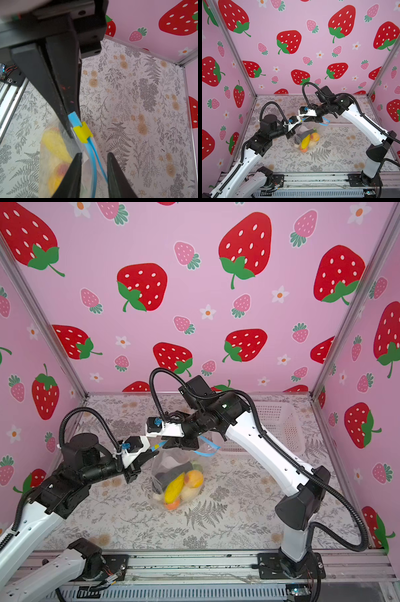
* **measured fingertip distance to the yellow slider located at column 82, row 132:** 2.6 cm.
